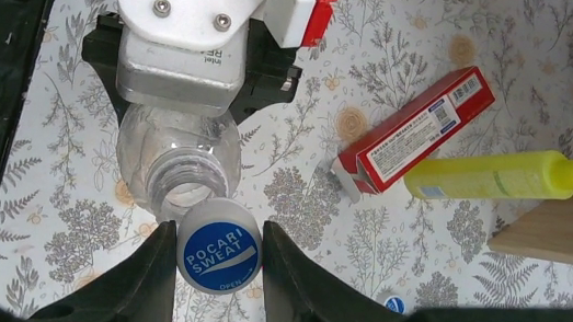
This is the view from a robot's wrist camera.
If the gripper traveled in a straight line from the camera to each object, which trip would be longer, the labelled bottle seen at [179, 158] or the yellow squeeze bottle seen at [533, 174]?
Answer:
the yellow squeeze bottle
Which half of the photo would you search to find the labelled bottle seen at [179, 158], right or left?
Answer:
left
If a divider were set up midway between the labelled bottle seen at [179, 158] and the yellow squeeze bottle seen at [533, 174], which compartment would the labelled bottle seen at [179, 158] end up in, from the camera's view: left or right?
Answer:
left
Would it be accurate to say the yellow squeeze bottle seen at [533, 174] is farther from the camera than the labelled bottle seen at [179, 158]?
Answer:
yes
